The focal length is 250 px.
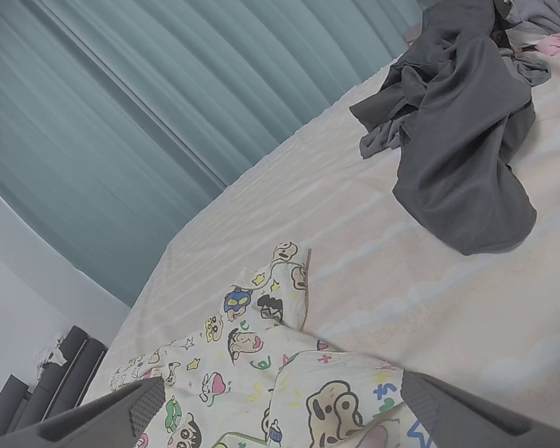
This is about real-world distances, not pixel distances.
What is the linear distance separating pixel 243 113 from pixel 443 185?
1.338 meters

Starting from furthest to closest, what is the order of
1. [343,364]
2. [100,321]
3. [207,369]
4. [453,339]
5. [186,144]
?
[100,321]
[186,144]
[207,369]
[343,364]
[453,339]

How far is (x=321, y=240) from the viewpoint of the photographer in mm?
314

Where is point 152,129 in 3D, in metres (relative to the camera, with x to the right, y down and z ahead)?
(-0.743, -0.568, 1.368)

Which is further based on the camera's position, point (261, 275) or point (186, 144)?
point (186, 144)

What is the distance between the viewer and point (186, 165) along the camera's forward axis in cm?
148.1

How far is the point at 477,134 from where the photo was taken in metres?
0.148

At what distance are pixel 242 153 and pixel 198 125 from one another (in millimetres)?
293

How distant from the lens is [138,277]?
6.605 feet

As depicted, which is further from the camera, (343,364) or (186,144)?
(186,144)

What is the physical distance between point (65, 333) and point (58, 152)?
151.0cm

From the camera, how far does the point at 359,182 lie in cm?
35.5

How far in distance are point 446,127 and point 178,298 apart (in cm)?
56.8

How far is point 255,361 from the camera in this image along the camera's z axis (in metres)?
0.221

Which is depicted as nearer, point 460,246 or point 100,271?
point 460,246

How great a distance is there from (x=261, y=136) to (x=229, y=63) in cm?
42.7

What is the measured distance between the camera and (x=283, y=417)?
13.8 cm

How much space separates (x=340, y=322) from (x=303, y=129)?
2.856ft

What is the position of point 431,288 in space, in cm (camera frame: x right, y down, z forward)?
(10.9, 4.4, 16.1)

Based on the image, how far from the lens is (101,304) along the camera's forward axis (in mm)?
2003

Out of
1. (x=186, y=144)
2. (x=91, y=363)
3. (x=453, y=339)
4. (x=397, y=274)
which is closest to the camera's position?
(x=453, y=339)

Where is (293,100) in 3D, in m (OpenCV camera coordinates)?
(0.073, -0.657, 1.288)

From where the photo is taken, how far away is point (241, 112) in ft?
4.347
